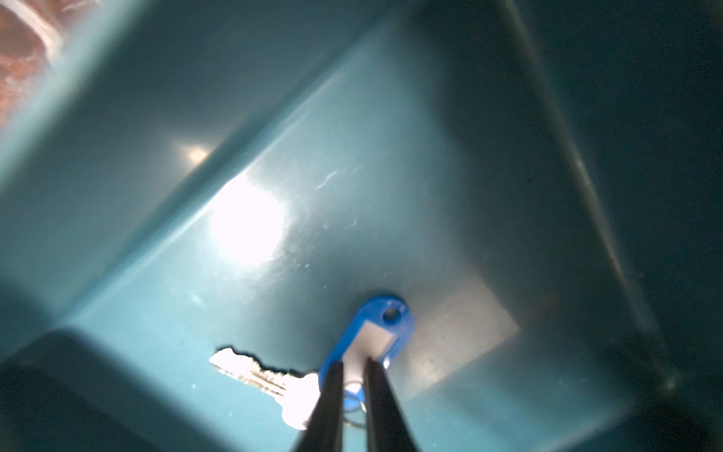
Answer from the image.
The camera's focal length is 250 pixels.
> By how much, and which way, is the key off to the side of the gripper?
(1) 23 millimeters to the left
(2) 23 millimeters to the right
1
> In the wrist camera's image, what's the vertical gap between the key and the gripper's pointing direction? (in millimetres)
10 millimeters down
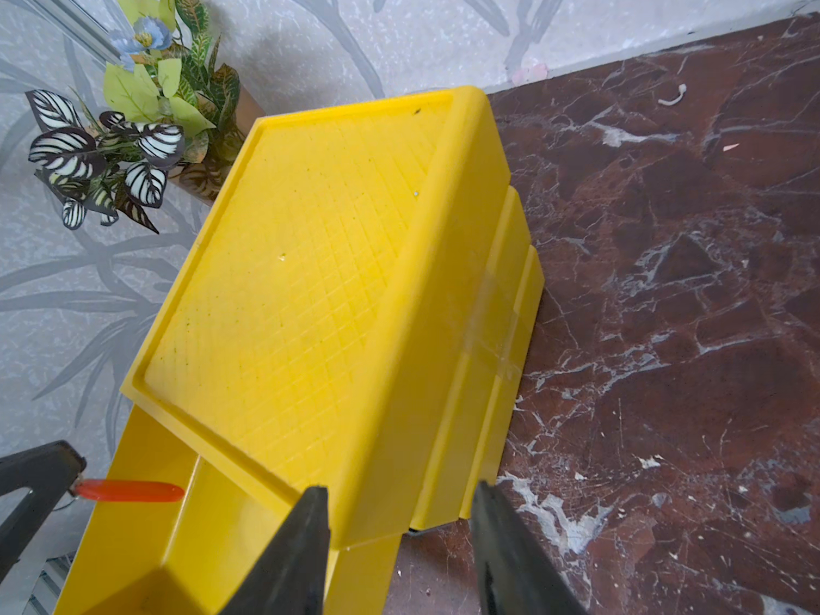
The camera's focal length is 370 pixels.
> By how much, and which way, is the yellow plastic box seen at <329, 363> off to the side of the gripper?
(1) 33 millimeters to the right
(2) 33 millimeters to the left
2
